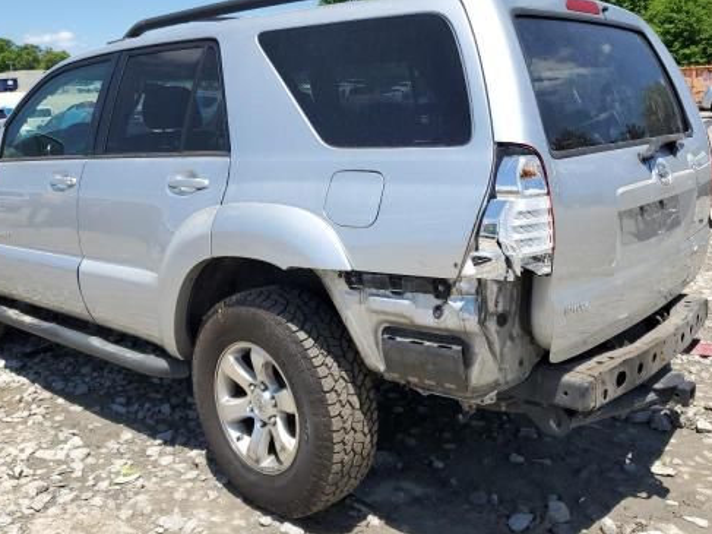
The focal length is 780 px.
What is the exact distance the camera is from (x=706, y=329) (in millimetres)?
5361

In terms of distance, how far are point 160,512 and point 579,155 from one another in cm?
222

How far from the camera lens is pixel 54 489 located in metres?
3.50

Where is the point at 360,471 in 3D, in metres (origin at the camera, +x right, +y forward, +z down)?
(0.02, 2.99, 0.79)

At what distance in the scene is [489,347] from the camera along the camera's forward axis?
2.50m

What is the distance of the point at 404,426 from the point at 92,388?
1951mm

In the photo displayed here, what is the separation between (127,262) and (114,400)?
3.94 feet

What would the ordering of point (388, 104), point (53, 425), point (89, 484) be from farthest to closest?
1. point (53, 425)
2. point (89, 484)
3. point (388, 104)

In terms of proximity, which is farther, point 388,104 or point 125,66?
point 125,66

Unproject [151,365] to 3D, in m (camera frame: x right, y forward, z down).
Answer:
(-0.96, 3.63, 0.46)

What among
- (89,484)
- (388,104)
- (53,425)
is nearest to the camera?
(388,104)

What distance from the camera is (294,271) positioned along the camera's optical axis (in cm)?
310

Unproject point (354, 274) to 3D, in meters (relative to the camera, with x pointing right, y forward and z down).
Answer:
(-0.01, 2.72, 0.03)

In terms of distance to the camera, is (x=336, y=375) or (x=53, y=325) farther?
(x=53, y=325)

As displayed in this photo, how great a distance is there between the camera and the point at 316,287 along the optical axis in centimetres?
310

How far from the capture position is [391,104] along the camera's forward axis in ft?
9.03

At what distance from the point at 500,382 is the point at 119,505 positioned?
181cm

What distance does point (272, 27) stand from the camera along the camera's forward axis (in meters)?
3.16

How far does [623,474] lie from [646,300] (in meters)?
0.91

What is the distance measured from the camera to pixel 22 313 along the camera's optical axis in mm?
4539

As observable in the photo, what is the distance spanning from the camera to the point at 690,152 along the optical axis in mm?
3431

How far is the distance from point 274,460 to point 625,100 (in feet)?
6.75

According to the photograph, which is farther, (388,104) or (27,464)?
(27,464)
